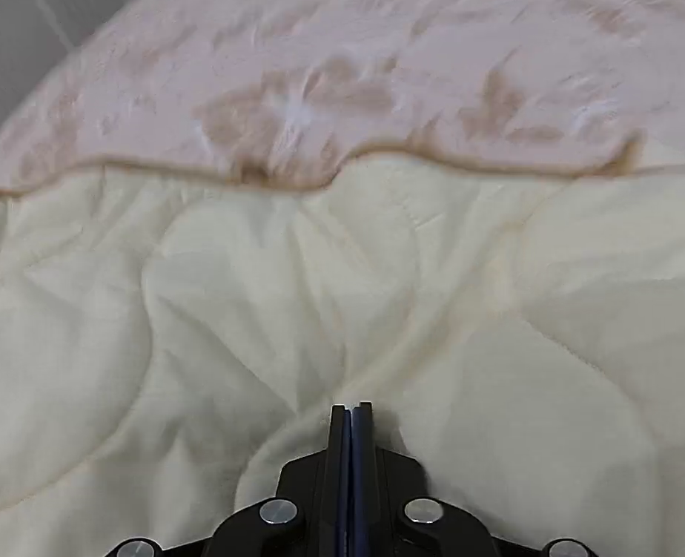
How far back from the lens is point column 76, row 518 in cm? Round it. 14 cm.
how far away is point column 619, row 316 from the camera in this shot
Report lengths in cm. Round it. 14 cm.
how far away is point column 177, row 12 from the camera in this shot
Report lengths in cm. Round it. 52 cm.
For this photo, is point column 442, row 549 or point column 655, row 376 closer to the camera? Point column 442, row 549.
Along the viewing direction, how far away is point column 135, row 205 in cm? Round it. 26 cm.
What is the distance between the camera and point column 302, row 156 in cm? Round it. 24 cm.
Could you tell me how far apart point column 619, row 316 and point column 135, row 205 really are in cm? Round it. 26 cm.
